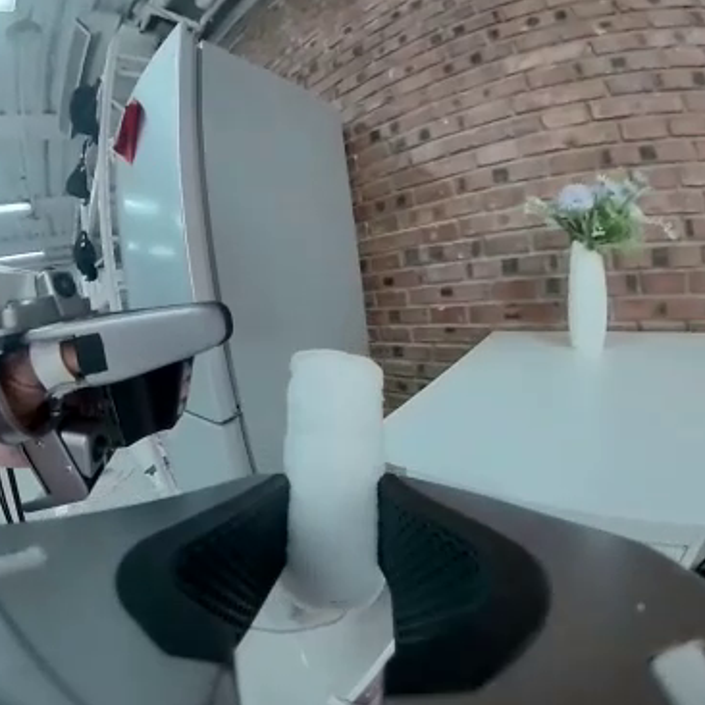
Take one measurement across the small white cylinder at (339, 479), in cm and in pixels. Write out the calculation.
True size ≈ 3.1 cm
Edge pixels: (289, 479), (378, 479)
Size in the image = 378 − 289 = 89 px
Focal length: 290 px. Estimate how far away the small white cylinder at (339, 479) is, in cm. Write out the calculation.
Distance from the camera = focal length × true size ÷ size in the image = 290 × 3.1 ÷ 89 = 10.1 cm
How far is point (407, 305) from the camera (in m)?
0.882
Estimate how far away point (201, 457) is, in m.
0.627
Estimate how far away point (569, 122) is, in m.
0.472
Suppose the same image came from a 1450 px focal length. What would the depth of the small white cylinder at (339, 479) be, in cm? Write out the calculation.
Distance from the camera = focal length × true size ÷ size in the image = 1450 × 3.1 ÷ 89 = 50.5 cm
